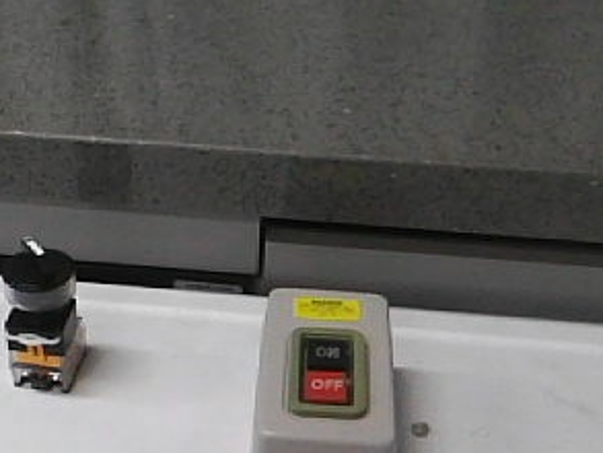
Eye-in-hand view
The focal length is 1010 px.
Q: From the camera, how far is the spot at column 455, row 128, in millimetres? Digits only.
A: 529
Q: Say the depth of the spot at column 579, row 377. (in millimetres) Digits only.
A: 519
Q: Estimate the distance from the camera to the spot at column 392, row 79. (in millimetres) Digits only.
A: 576
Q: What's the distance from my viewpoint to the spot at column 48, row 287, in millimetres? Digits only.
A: 451
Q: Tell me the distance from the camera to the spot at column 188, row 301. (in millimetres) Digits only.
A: 549
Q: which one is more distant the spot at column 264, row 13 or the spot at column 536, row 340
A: spot at column 264, row 13
